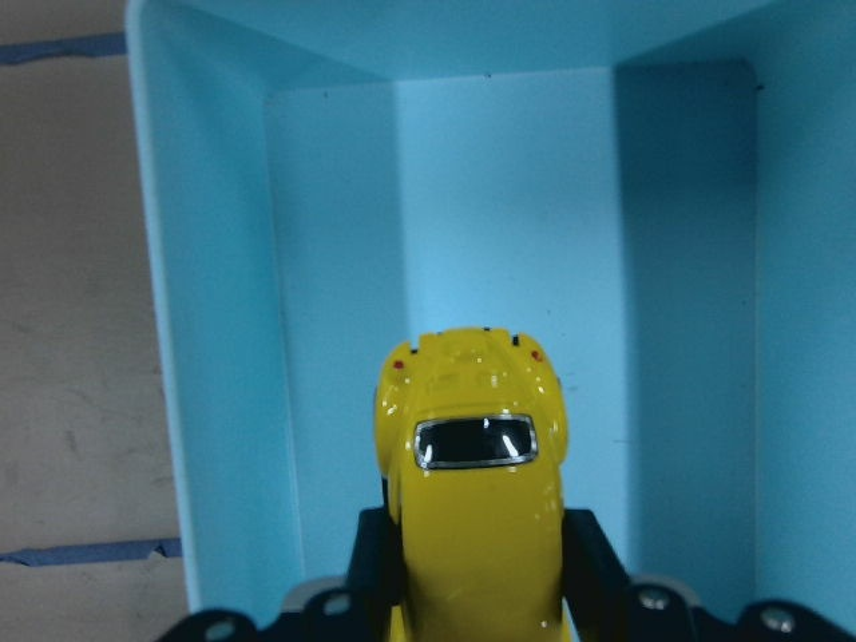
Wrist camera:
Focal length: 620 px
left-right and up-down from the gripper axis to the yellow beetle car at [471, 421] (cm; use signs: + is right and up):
[-0.3, 4.0]
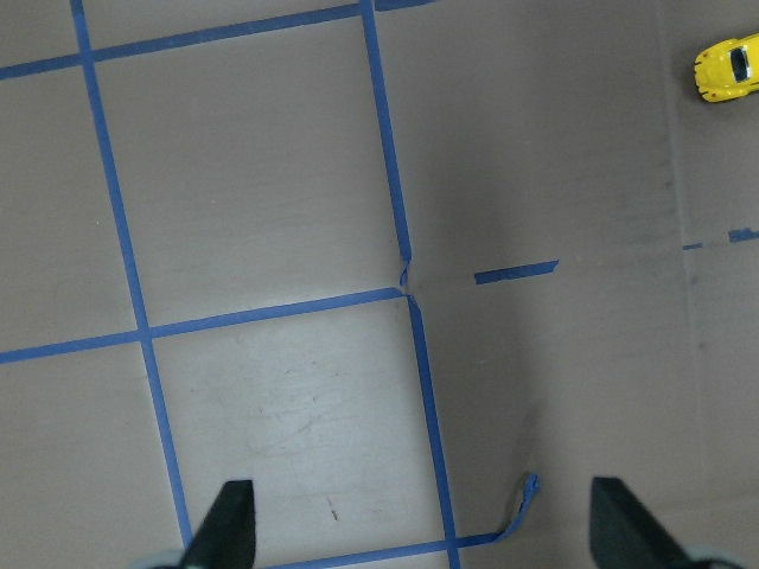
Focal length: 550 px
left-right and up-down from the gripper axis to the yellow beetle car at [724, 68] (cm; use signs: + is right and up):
[25.7, 20.0]
